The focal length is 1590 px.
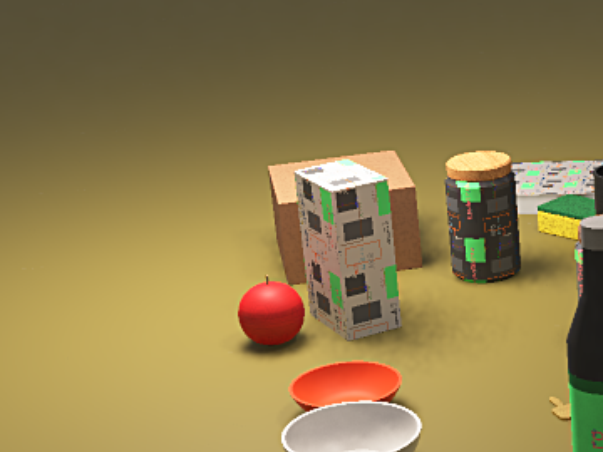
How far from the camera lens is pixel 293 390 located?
4.764ft

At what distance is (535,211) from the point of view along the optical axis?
1.948 meters

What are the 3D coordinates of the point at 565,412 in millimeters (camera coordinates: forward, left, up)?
(1396, -233, -165)

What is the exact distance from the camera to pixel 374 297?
161.9 cm

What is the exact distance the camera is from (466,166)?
1707 mm

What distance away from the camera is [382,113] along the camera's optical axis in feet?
8.260

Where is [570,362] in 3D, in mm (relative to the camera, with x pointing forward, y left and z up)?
(1198, -203, -103)

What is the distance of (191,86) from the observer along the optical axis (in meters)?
2.854

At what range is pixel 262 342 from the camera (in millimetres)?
1616

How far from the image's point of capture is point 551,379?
1.475 metres

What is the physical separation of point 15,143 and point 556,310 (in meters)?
1.212

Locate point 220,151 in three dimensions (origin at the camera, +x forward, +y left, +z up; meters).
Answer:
(2.398, 0.122, 0.112)

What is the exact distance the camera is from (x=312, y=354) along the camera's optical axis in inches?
62.92
